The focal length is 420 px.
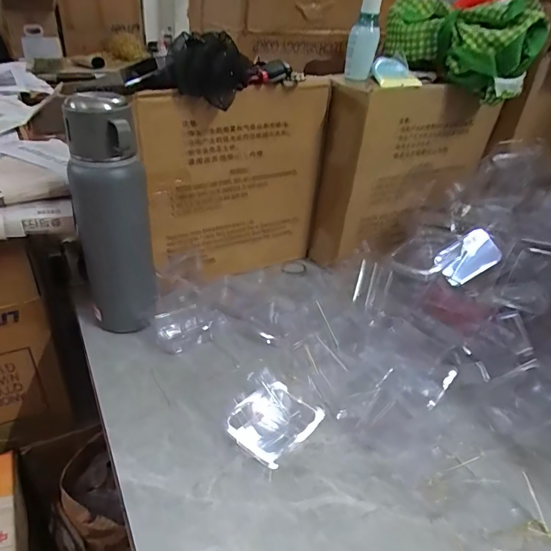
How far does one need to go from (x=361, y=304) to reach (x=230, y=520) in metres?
0.314

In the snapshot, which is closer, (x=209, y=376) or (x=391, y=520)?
(x=391, y=520)

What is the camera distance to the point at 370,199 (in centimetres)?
68.1

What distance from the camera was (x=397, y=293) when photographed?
0.562m

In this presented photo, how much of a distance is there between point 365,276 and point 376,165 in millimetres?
184

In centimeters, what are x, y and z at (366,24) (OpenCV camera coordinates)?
(11.5, -32.5, 60.7)

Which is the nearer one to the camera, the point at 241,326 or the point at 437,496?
the point at 437,496

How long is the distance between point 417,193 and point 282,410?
457 mm

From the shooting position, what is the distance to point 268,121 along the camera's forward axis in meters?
0.606

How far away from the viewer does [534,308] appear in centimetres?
57.6

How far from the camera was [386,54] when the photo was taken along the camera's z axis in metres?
0.714

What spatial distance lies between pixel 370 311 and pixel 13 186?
0.467m

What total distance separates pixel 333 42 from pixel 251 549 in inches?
32.02

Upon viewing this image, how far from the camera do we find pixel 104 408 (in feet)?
1.408

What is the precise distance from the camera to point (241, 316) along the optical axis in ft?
1.883

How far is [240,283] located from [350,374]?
0.248 metres

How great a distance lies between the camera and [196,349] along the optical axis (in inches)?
20.83

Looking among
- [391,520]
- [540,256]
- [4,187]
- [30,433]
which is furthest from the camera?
[30,433]

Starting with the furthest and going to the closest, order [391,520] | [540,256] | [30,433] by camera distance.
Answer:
[30,433] > [540,256] > [391,520]

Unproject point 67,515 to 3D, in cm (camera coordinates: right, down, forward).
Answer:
(-32.9, 38.0, 59.5)

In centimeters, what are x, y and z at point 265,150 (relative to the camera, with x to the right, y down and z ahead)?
(-1.7, -17.3, 61.8)

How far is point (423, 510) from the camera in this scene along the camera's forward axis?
14.77 inches

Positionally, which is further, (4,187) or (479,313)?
(479,313)
